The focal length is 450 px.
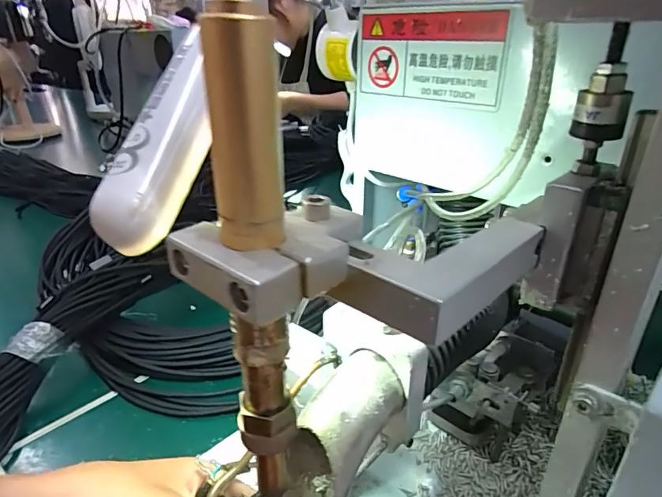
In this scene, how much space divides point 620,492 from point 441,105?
0.202 metres

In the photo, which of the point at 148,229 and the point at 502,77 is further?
the point at 502,77

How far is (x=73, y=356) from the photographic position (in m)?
0.450

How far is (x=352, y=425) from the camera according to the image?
173 mm

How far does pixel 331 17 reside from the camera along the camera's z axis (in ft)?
0.988

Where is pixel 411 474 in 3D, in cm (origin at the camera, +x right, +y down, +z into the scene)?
(5.2, 14.5, 28.8)

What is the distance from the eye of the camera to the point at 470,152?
273 millimetres

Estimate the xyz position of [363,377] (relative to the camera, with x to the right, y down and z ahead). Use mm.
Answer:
(14, 54, 188)

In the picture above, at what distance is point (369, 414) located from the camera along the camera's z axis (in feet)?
0.579

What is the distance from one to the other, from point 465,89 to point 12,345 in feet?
1.232

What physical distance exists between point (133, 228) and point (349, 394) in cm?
10.5

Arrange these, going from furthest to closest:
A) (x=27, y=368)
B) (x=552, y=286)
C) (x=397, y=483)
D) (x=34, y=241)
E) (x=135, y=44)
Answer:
(x=34, y=241)
(x=135, y=44)
(x=27, y=368)
(x=397, y=483)
(x=552, y=286)

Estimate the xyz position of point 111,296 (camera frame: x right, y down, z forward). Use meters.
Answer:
(-0.198, 0.044, 0.413)

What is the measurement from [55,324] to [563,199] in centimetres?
39.3

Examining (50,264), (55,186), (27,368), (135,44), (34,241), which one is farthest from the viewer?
(34,241)

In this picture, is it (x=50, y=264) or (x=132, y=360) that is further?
(x=50, y=264)

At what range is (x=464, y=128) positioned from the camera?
0.864ft

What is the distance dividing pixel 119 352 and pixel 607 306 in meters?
0.380

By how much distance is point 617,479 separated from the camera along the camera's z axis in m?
0.154

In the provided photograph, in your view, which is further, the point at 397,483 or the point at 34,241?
the point at 34,241

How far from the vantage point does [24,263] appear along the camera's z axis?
147.3cm

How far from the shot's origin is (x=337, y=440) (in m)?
0.170

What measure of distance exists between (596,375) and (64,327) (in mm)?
392
